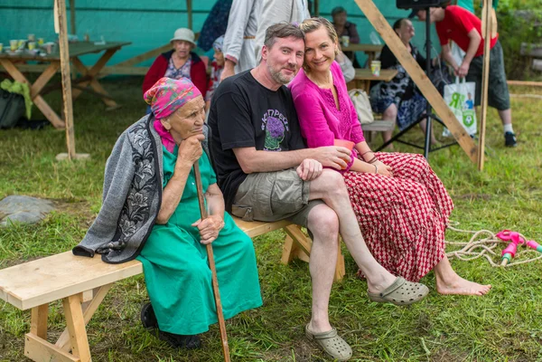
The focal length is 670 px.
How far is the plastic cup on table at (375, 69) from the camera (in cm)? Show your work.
Endpoints: (375, 60), (375, 76)
Actual size ≈ 14.6 cm
Size in pixels = 76 - 60 = 16 px
Depth = focal length · actual size / size in pixels = 670 · 14.6 / 16 = 611.4 cm
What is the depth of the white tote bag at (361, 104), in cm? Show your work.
Endpoints: (356, 88), (370, 123)
Actual size ≈ 31.6 cm
Size in pixels = √((370 - 356)² + (123 - 88)²) = 38 px
Depth = focal length · actual size / size in pixels = 670 · 31.6 / 38 = 557.2 cm
